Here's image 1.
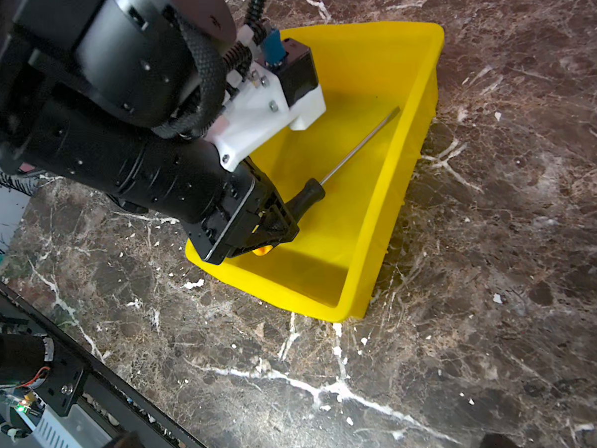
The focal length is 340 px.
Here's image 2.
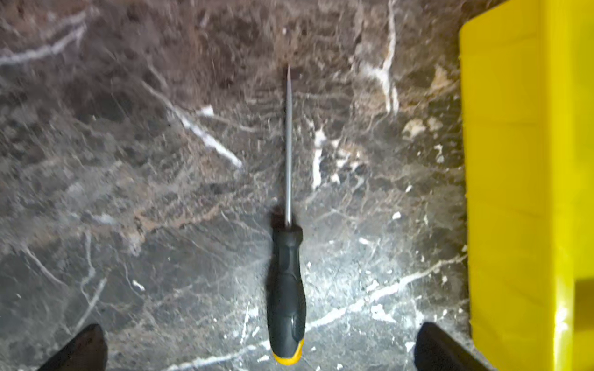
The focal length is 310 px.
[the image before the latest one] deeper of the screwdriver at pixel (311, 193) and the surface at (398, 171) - The screwdriver at pixel (311, 193).
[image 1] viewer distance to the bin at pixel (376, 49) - 32 centimetres.
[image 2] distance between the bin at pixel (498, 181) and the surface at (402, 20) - 11 centimetres.
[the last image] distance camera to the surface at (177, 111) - 20 centimetres.
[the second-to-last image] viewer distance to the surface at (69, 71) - 14 centimetres.
